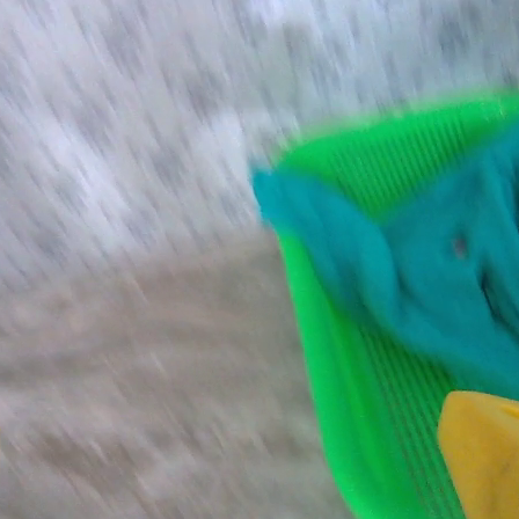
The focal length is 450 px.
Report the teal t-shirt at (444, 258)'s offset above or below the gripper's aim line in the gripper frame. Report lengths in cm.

8.8 centimetres down

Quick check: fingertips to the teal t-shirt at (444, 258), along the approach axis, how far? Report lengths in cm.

around 24.6 centimetres

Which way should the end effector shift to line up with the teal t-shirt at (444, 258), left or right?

right

